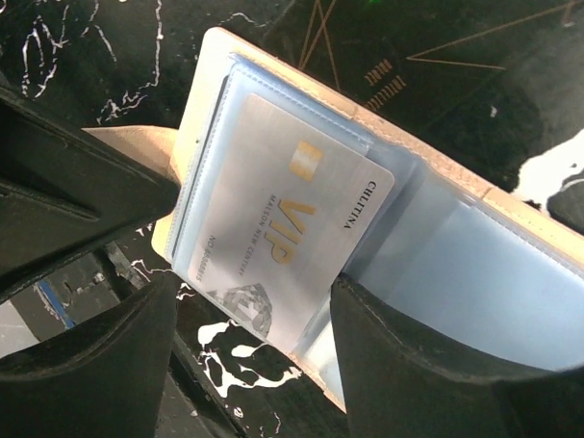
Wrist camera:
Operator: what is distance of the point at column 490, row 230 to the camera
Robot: 122 millimeters
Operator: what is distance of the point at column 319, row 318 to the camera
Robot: 154 millimeters
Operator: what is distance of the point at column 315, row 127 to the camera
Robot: 130 millimeters
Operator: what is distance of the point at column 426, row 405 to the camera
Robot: 66 millimeters
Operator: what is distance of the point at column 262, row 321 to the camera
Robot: 166 millimeters
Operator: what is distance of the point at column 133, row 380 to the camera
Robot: 93 millimeters
